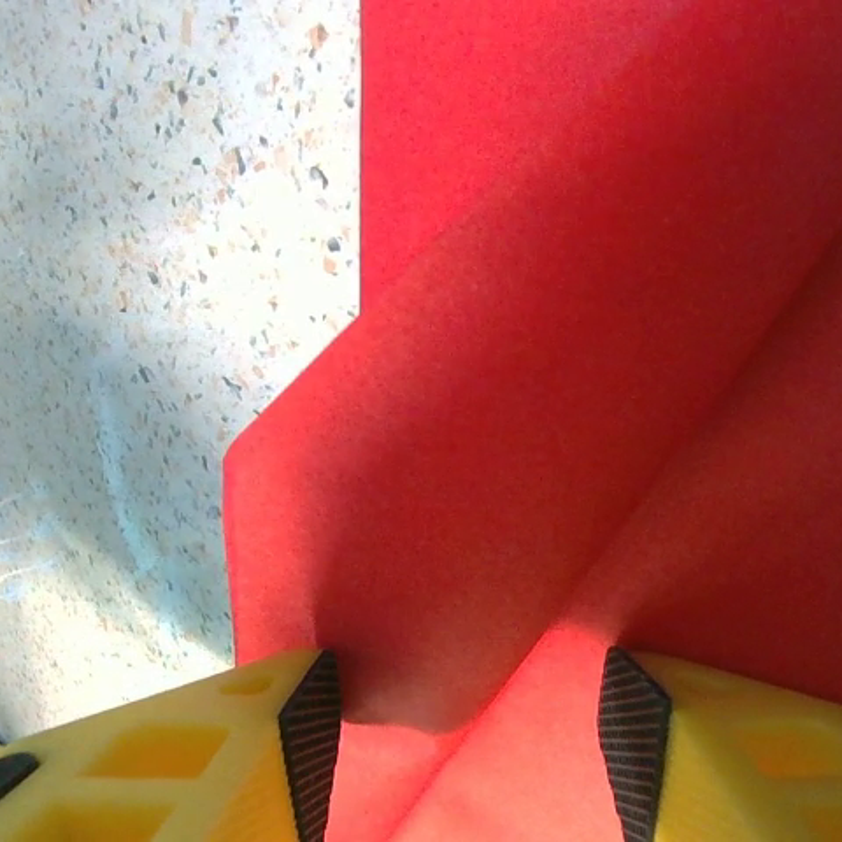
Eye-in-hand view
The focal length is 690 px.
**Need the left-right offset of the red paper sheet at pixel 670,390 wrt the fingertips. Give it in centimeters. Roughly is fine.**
Maybe 2 cm right.

